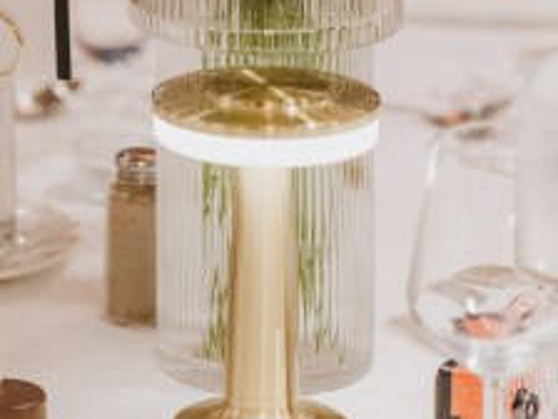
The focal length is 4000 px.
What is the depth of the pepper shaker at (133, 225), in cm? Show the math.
Edges: (131, 146), (130, 326)
Actual size ≈ 10.1 cm
Size in pixels = sqrt((131 - 130)^2 + (326 - 146)^2) = 180 px
Distance = focal length * actual size / size in pixels = 4000 * 10.1 / 180 = 224.4 cm
